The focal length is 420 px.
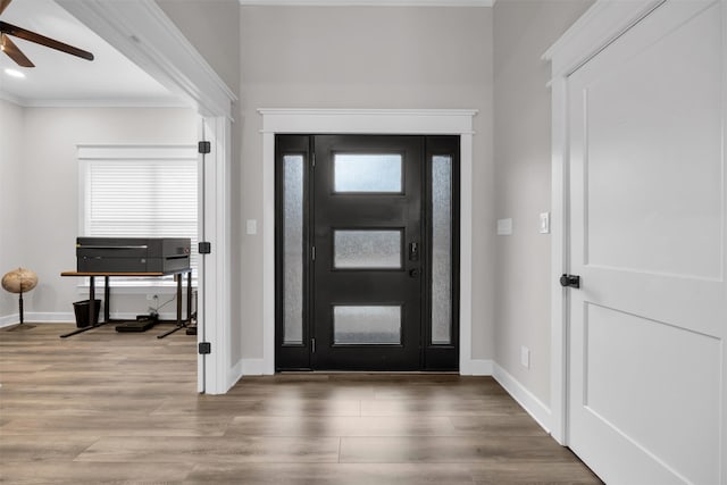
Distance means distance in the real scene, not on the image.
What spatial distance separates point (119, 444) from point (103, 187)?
4215 millimetres

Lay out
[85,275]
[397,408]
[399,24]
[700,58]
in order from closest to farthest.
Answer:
[700,58] → [397,408] → [399,24] → [85,275]

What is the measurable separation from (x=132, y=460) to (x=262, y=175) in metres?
2.05

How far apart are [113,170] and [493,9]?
15.9 ft

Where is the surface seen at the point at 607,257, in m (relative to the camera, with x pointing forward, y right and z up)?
(1.85, 1.08, -0.07)

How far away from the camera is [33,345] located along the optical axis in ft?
13.9

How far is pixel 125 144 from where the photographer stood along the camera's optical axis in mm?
5336

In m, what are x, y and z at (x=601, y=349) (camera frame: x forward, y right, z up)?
(1.91, 1.09, -0.49)

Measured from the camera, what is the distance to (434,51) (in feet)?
10.8

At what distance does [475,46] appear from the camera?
331 cm

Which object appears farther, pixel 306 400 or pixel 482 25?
pixel 482 25

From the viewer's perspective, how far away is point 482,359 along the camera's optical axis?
3.33 m

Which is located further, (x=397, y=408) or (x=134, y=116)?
(x=134, y=116)

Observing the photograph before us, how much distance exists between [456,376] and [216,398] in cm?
179

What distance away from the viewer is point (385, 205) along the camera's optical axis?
3334 mm

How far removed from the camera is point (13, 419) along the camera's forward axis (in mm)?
2490

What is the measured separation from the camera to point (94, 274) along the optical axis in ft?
15.7

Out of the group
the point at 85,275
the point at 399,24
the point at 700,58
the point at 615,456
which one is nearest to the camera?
the point at 700,58

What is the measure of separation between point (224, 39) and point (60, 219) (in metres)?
3.96

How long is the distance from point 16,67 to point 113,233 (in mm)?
2057

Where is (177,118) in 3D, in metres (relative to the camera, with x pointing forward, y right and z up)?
(5.34, -2.38, 1.59)

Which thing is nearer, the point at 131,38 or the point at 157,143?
the point at 131,38

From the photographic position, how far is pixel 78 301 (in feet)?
17.6
